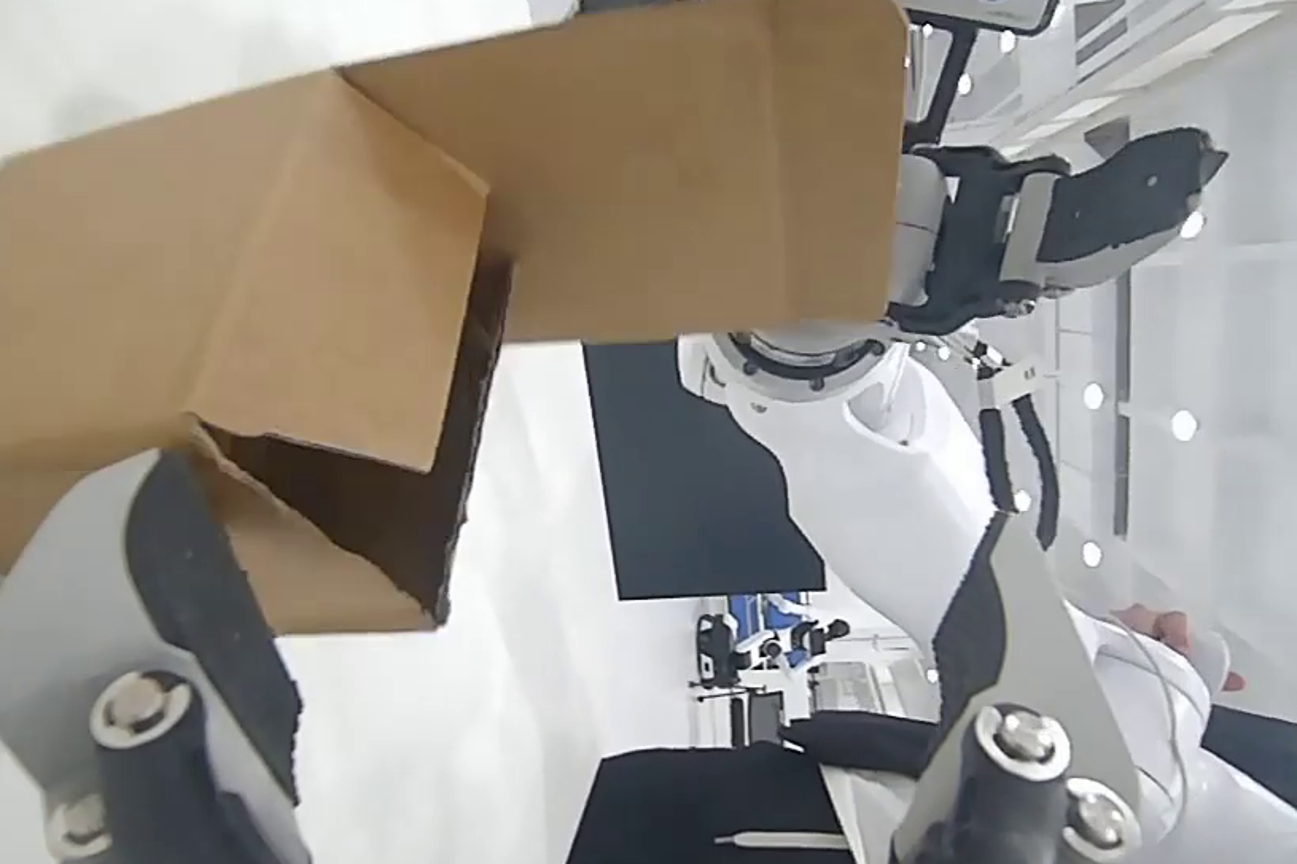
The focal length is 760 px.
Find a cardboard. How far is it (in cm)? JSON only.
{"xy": [285, 282], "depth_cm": 11.9}
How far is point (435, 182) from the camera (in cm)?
14.9
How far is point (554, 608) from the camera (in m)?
0.52
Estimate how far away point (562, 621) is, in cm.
53.4
